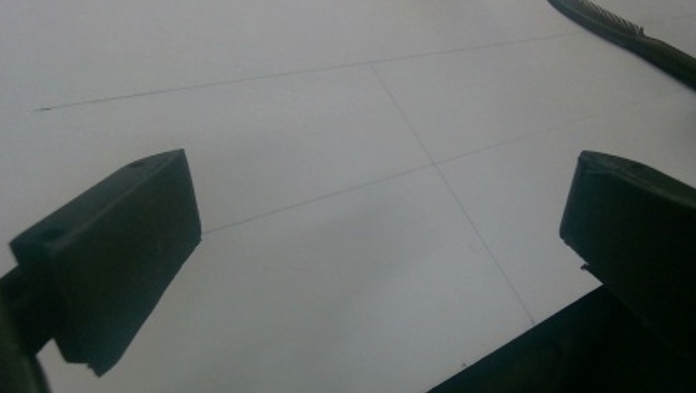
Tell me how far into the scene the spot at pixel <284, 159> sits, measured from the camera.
About 21.3 cm.
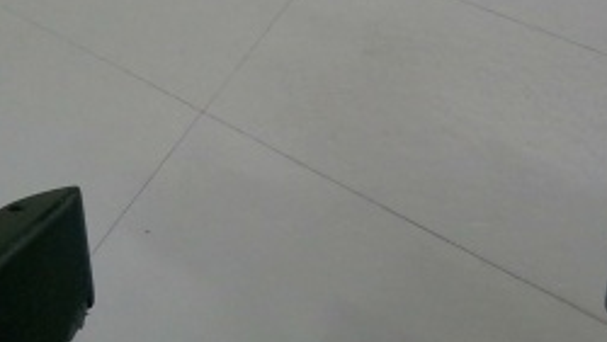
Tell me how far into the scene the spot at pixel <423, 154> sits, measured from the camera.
About 18.3 cm.
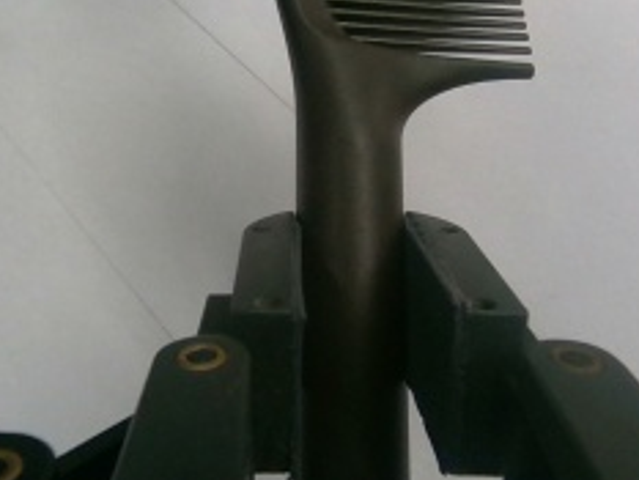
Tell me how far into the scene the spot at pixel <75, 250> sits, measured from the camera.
About 19.6 cm.
